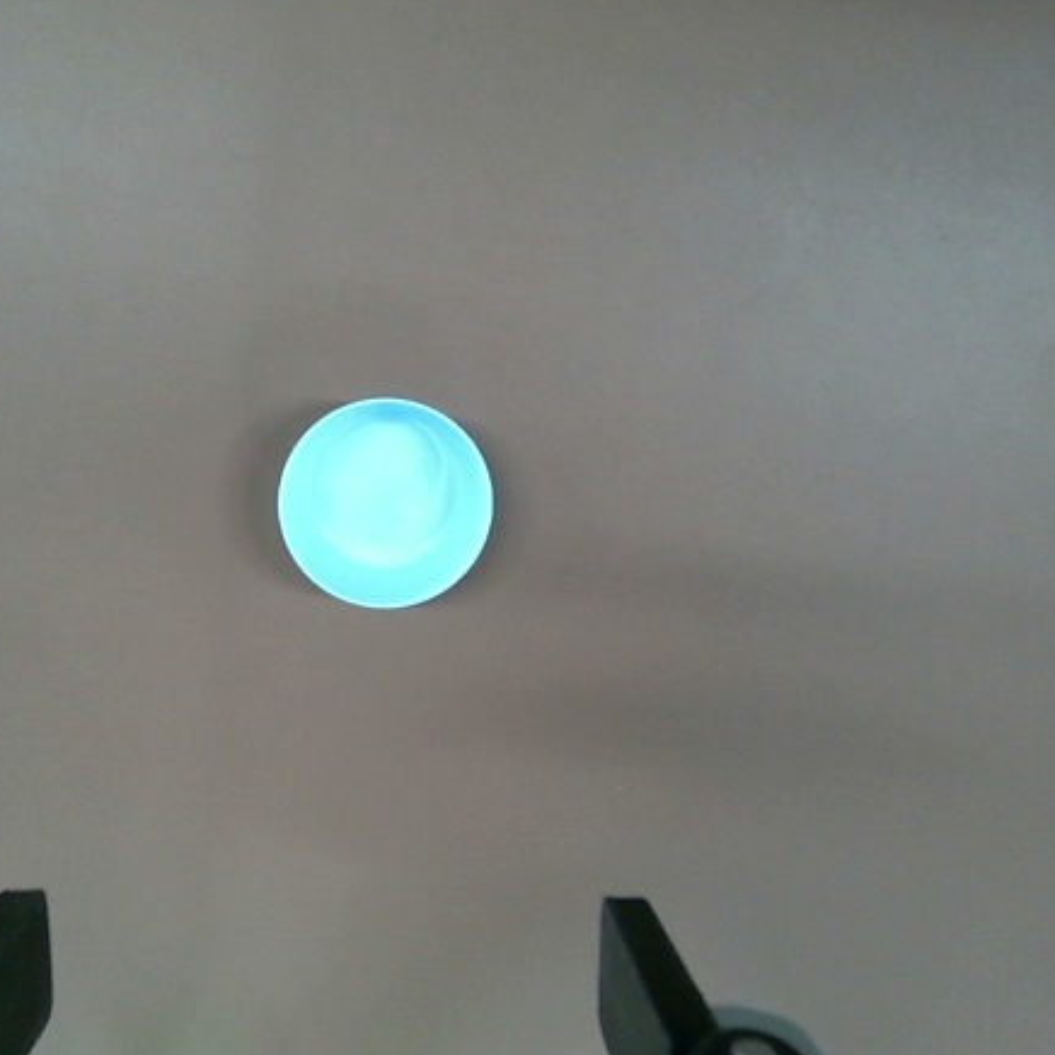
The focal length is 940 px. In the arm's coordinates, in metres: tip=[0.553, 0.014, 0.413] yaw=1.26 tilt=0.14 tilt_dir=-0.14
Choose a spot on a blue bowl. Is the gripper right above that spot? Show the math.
Blue bowl: at (385, 482)
Where the gripper would land: (353, 506)
Error right in the picture ≈ 0.020 m
Error up in the picture ≈ 0.014 m
Picture right, in the arm's axes = (cos(yaw), sin(yaw)) = (cos(1.26), sin(1.26)) = (0.306, 0.952)
Picture up, in the arm's axes = (-sin(yaw), cos(yaw)) = (-0.952, 0.306)
Move = error right · picture right + error up · picture up = 0.020 · (0.306, 0.952) + 0.014 · (-0.952, 0.306) = (-0.007, 0.023) m
Goal = tip + move = (0.553, 0.014) + (-0.007, 0.023) = (0.546, 0.037) m
Distance to move = √((-0.007)² + 0.023²) = 0.024 m
Lined up (within 0.02 m)? 0.024 ≥ 0.02, so no
